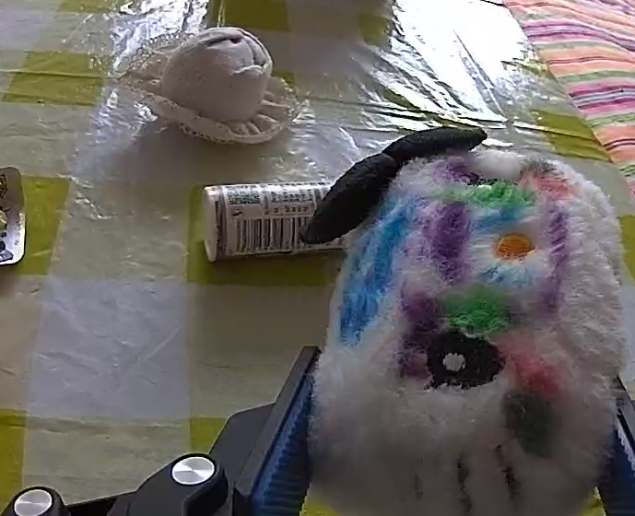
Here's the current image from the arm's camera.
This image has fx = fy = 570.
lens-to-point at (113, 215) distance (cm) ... 23
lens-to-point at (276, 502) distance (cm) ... 8
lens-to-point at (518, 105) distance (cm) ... 38
